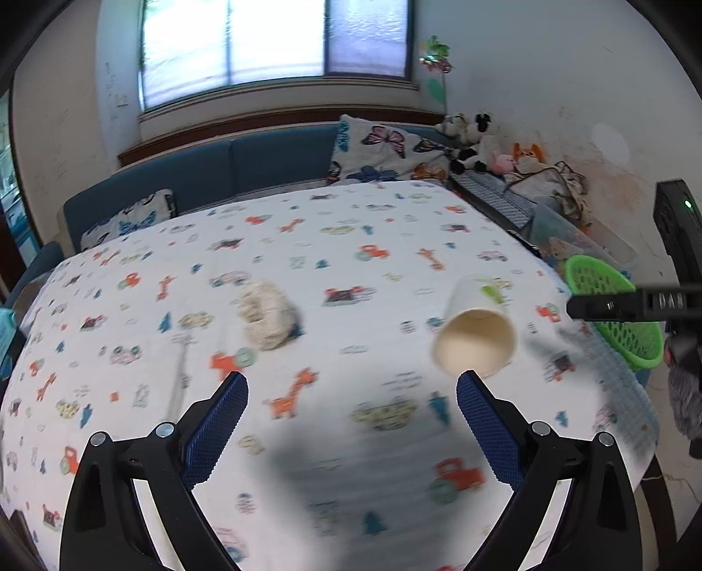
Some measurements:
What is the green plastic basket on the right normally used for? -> It is normally used for holding or carrying small household items.
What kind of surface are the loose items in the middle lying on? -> A white sheet printed with vehicles, animals and trees
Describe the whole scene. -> Two dark gripper fingers reach over a wide, white printed sheet in a room with a window at the back. A crumpled pale wad and a tipped-over cup lie on the sheet. Behind them are patterned pillows and a blue padded backrest, with soft toys and a green basket off to the right.
Depth check: is the point seen at (246,163) in front of the white paper cup seen at (478,330) from the camera's point of view? Answer in JSON. -> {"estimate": false}
